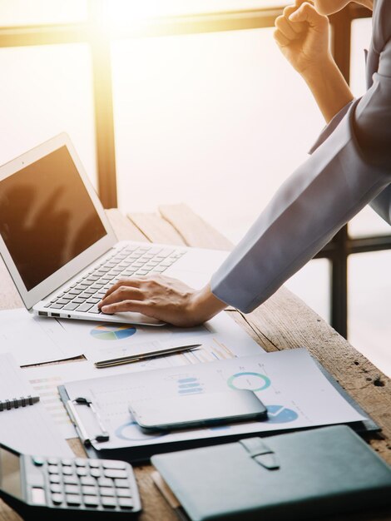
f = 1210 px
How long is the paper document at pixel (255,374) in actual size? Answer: 0.30 m
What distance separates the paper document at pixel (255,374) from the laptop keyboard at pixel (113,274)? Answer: 0.43 m
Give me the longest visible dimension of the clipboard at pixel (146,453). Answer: 0.31 m
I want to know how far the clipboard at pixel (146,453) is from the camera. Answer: 1.28 m
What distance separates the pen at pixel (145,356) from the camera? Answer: 1.50 m
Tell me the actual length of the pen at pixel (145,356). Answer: 0.13 m
